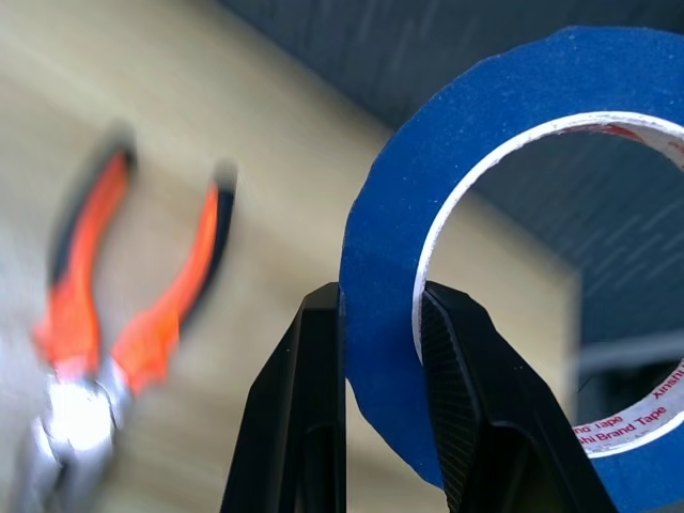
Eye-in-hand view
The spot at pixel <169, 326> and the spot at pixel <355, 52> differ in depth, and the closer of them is the spot at pixel <169, 326>.
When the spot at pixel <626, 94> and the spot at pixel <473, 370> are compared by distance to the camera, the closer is the spot at pixel <473, 370>.
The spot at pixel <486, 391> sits 6.3 centimetres from the camera.
